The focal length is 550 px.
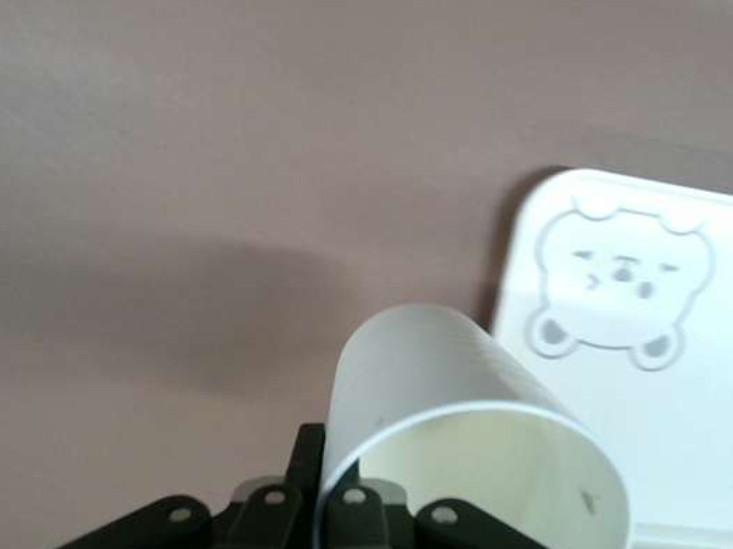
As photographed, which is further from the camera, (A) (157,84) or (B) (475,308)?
(B) (475,308)

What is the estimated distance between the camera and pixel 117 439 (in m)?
0.288

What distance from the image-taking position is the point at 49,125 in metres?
0.253

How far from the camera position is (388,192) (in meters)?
0.276

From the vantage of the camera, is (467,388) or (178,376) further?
(178,376)

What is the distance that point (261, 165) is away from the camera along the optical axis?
0.877 feet

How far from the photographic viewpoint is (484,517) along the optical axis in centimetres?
11.0

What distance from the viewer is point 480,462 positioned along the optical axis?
7.42 inches

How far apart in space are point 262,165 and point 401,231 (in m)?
0.077

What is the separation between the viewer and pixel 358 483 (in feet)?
0.413

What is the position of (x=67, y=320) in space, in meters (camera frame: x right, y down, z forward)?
(-0.151, 0.023, 0.273)

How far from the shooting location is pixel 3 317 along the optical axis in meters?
0.269

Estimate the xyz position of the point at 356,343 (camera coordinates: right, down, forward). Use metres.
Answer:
(-0.003, 0.023, 0.184)

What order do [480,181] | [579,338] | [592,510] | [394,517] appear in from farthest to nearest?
[579,338]
[480,181]
[592,510]
[394,517]

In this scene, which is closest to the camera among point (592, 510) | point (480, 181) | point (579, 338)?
point (592, 510)

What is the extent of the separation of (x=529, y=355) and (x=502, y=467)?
0.127 metres

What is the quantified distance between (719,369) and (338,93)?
26.6 cm

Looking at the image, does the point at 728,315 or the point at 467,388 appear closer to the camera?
the point at 467,388

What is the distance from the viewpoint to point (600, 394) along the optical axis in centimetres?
30.9

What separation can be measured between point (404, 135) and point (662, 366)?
197mm

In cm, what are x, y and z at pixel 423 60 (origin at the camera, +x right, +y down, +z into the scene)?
(2.8, -10.5, 26.5)

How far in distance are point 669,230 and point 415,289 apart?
14.2cm

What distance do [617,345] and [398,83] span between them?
186 millimetres
